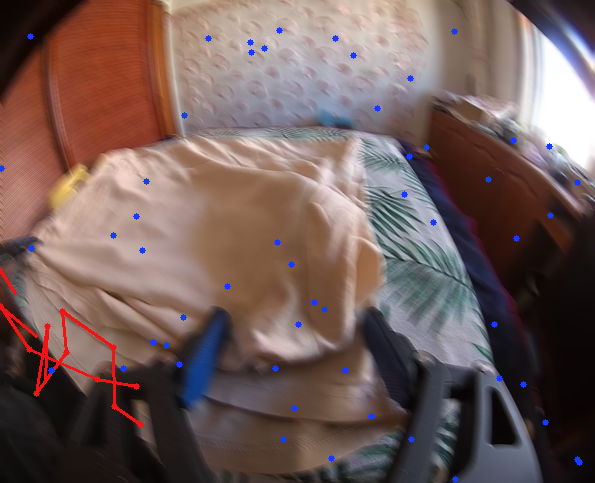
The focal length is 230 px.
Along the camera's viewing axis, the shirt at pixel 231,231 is 0.178 metres out.
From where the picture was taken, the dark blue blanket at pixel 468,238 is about 0.587 metres away.
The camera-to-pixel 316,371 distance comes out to 0.107 metres.
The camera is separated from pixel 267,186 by 0.190 metres.
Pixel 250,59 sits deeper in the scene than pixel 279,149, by 1.118 metres.
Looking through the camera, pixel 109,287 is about 0.132 metres away.
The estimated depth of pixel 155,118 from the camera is 1.026 metres.
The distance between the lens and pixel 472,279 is 0.470 metres.
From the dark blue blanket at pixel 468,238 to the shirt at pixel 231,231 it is 0.728 metres.
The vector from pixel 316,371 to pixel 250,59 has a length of 2.232 metres.
